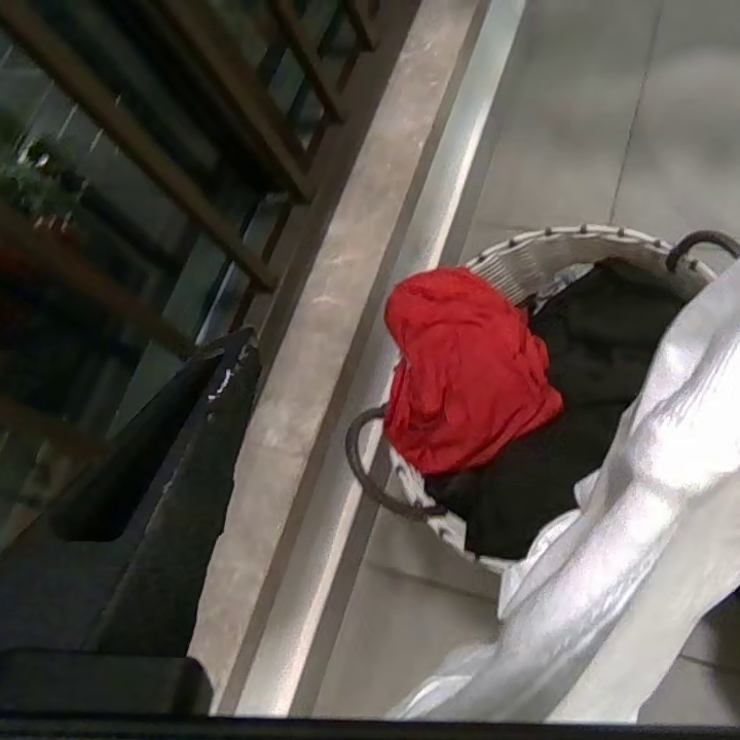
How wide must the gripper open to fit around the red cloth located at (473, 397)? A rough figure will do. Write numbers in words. seventeen centimetres
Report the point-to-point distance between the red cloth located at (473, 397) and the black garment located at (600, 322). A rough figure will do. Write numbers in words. sixteen centimetres
